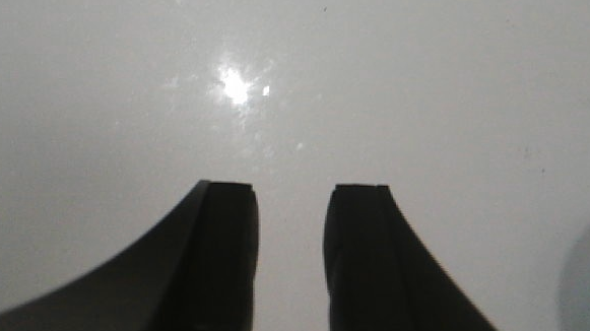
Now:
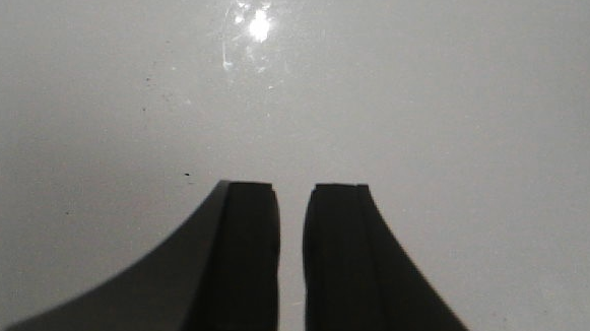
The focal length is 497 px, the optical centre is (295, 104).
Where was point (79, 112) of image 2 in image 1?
out of view
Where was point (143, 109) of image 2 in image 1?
out of view
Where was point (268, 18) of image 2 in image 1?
hidden
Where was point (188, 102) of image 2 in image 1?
out of view
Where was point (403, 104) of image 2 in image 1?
out of view
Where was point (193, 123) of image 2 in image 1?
out of view
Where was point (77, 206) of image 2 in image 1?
out of view
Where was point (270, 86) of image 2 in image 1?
out of view
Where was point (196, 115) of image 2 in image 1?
out of view
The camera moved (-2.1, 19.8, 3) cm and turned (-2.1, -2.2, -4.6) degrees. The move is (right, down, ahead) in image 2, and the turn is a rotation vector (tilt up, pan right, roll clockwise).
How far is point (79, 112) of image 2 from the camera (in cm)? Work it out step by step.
In image 1: out of view, so can't triangulate
Depth ~ 32.0 cm
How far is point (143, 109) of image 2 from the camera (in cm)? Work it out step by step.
In image 1: out of view, so can't triangulate
Depth ~ 31.8 cm
